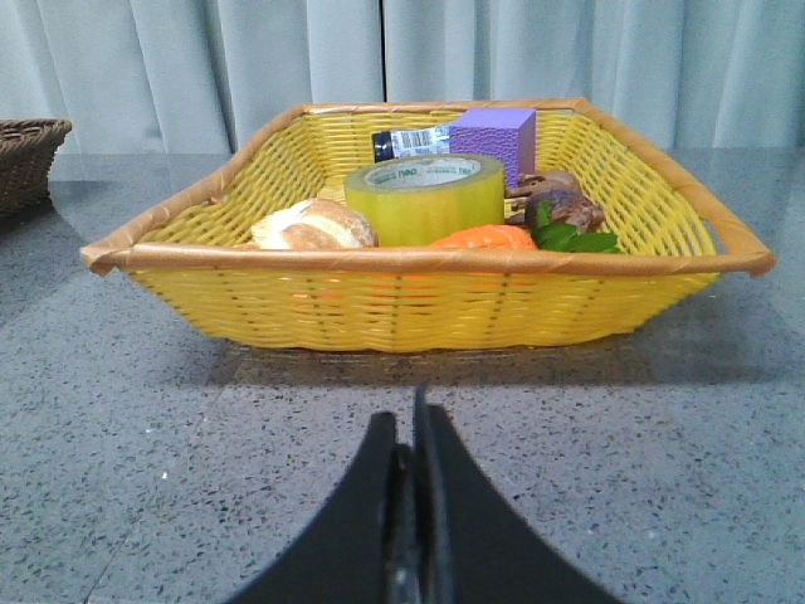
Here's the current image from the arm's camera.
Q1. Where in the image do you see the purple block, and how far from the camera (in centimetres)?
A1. (491,132), 50.6 centimeters

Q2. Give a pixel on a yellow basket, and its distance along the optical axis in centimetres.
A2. (428,308), 27.7 centimeters

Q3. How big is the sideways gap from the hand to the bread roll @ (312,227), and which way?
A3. 5.2 centimeters to the left.

